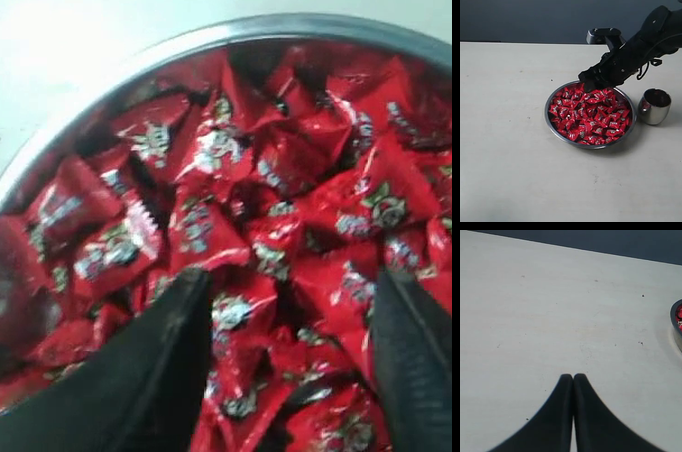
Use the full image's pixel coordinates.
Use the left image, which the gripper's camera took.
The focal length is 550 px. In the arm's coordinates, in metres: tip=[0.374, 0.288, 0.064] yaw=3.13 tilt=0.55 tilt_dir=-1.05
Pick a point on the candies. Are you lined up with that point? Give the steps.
Candies: at (371, 201)
Where the gripper would land: (337, 285)
Offset right in the image ≈ 0.010 m
Offset up in the image ≈ 0.025 m
Image right, in the arm's axes = (cos(yaw), sin(yaw)) = (cos(3.13), sin(3.13)) = (-1.000, 0.012)
Image up, in the arm's axes = (-sin(yaw), cos(yaw)) = (-0.012, -1.000)
Move = offset right * image right + offset up * image up = 0.010 * (-1.000, 0.012) + 0.025 * (-0.012, -1.000) = (-0.010, -0.025) m
New position = tip + move = (0.374, 0.288) + (-0.010, -0.025) = (0.364, 0.263) m
Length of the move = sqrt((-0.010)^2 + (-0.025)^2) = 0.027 m
Lined up (within 0.02 m)? 0.027 >= 0.02, so no
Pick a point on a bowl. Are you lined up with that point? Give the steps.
Bowl: at (310, 25)
Where the gripper would land: (337, 285)
Offset right in the image ≈ -0.010 m
Offset up in the image ≈ 0.081 m
Image right, in the arm's axes = (cos(yaw), sin(yaw)) = (cos(3.13), sin(3.13)) = (-1.000, 0.012)
Image up, in the arm's axes = (-sin(yaw), cos(yaw)) = (-0.012, -1.000)
Move = offset right * image right + offset up * image up = -0.010 * (-1.000, 0.012) + 0.081 * (-0.012, -1.000) = (0.009, -0.081) m
New position = tip + move = (0.374, 0.288) + (0.009, -0.081) = (0.383, 0.207) m
Length of the move = sqrt(0.009^2 + (-0.081)^2) = 0.081 m
Lined up (within 0.02 m)? 0.081 >= 0.02, so no
